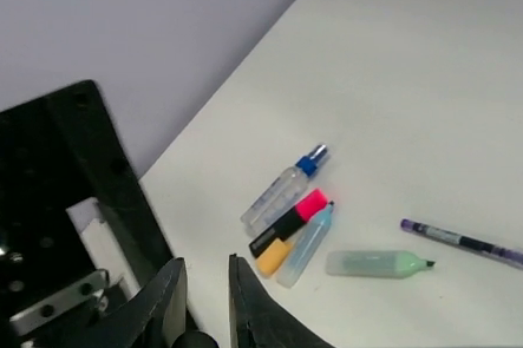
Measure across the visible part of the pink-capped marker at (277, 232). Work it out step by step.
Real size ≈ 10.3 cm
Edges: (252, 253), (324, 194)
Apparent size = √((324 − 252)² + (253 − 194)²) = 93 px
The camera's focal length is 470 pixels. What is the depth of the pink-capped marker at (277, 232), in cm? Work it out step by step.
Depth = focal length × real size ÷ apparent size = 470 × 10.3 ÷ 93 = 52.1 cm
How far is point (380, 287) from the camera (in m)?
0.425
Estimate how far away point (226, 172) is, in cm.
65.8
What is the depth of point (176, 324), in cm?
11.0
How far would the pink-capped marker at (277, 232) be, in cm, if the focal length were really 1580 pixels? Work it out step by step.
Depth = focal length × real size ÷ apparent size = 1580 × 10.3 ÷ 93 = 175.0 cm
